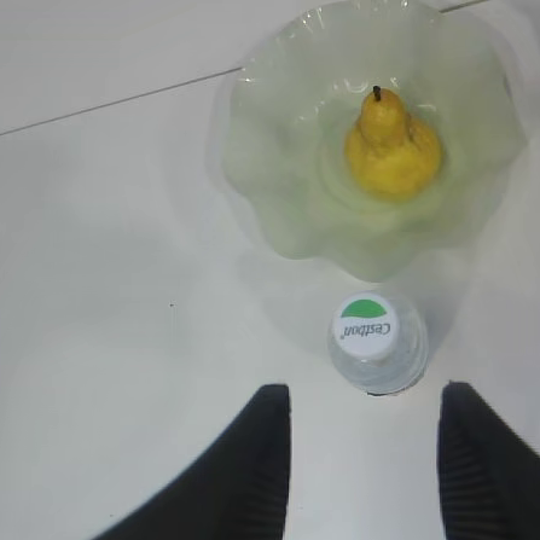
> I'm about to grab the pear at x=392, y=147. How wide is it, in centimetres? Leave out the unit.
7.3
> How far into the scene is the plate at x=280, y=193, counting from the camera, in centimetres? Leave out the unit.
45.7
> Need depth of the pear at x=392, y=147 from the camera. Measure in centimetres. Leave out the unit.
41.4
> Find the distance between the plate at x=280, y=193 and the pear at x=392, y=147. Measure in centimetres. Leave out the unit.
9.7
